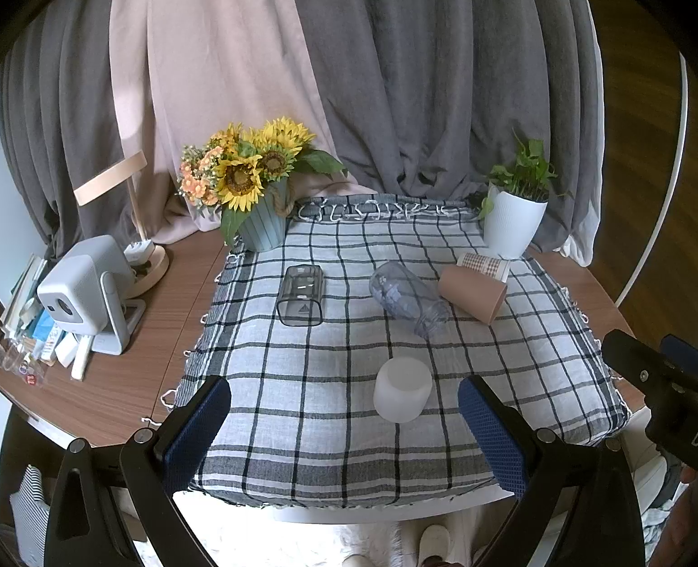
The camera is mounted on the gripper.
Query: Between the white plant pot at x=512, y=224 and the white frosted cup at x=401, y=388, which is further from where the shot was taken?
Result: The white plant pot.
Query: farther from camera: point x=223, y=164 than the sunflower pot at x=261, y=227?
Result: No.
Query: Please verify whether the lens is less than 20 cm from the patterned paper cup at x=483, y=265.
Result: No.
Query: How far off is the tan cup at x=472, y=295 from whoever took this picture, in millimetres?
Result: 399 mm.
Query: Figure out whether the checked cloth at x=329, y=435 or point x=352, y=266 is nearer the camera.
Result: The checked cloth at x=329, y=435.
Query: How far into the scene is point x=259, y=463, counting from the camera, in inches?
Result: 10.3 in.
